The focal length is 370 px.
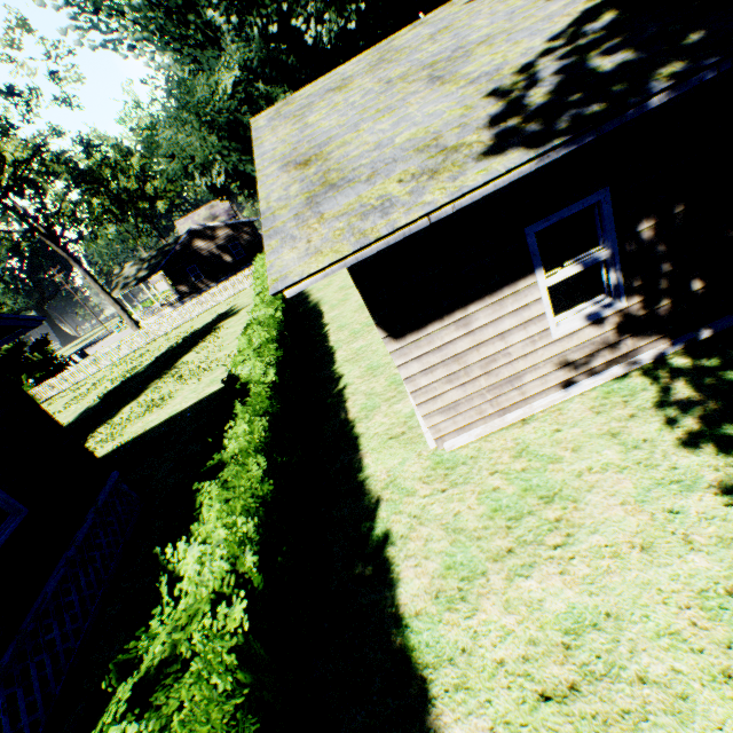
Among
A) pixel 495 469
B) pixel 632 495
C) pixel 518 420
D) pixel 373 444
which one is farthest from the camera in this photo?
pixel 373 444

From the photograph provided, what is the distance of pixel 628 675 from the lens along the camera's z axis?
115 inches

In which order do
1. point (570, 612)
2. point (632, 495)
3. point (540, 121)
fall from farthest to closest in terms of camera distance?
point (632, 495)
point (570, 612)
point (540, 121)

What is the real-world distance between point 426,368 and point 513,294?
146 centimetres

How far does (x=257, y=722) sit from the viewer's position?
2.70m

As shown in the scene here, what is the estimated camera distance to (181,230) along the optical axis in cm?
7281

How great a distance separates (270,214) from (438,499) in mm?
4221

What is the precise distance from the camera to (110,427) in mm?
15484

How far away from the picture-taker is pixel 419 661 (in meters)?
3.62

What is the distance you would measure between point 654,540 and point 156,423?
1422 cm

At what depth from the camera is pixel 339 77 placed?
7098 millimetres

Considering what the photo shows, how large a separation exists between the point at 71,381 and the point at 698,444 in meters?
38.7

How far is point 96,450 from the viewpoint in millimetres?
13773

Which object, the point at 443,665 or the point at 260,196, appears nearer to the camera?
the point at 443,665

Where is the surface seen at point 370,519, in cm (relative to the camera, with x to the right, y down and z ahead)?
(6, 222, 533)

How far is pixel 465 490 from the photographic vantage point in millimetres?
4996

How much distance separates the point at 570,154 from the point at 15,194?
39810mm

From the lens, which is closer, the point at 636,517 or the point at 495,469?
the point at 636,517

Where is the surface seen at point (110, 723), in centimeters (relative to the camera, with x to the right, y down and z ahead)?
(-184, 257, 264)

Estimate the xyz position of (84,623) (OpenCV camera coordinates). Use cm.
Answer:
(-465, 423, 604)

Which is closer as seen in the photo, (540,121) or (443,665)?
(540,121)

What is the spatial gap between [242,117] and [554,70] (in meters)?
37.0

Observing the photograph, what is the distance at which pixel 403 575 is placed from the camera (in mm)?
4414
